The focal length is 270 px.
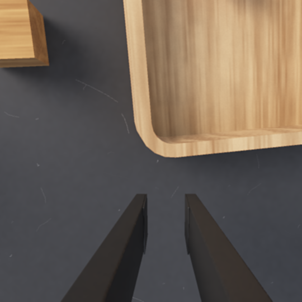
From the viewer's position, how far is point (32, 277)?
19.2cm

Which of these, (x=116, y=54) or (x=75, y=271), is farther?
(x=75, y=271)

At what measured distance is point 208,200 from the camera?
0.647ft

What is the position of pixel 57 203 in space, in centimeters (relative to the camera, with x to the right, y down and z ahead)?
(-6.4, 3.6, 18.5)

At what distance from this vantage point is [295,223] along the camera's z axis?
0.208 metres

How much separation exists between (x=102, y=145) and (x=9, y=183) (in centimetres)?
6.6

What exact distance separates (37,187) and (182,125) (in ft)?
0.347

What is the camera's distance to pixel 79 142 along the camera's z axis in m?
0.180

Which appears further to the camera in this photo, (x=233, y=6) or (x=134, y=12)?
(x=233, y=6)

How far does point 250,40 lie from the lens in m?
0.178

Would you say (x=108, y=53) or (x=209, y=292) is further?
(x=108, y=53)

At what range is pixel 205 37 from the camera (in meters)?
0.175

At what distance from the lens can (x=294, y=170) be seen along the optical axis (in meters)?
0.201

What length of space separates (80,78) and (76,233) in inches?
4.18

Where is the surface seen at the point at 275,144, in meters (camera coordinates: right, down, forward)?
(0.073, -0.004, 0.156)

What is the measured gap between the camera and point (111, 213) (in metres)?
0.191

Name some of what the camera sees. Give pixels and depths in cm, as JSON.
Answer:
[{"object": "cube", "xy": [7, 33], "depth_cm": 13.9}]

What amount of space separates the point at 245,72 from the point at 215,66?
0.021m
